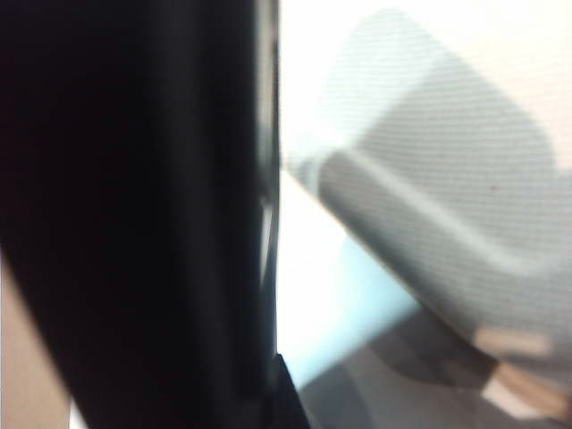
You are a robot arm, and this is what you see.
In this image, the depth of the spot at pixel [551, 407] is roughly 4.1 inches.
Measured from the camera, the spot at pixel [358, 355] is 5.9 inches away.
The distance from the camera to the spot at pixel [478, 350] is 4.8 inches.
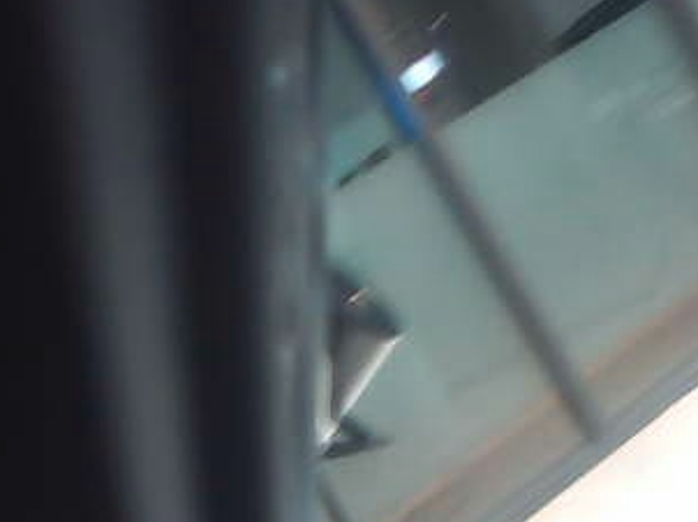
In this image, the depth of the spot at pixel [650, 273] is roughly 150.3 inches.
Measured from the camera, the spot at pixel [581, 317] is 149.0 inches away.
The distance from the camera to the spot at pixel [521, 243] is 148.2 inches.
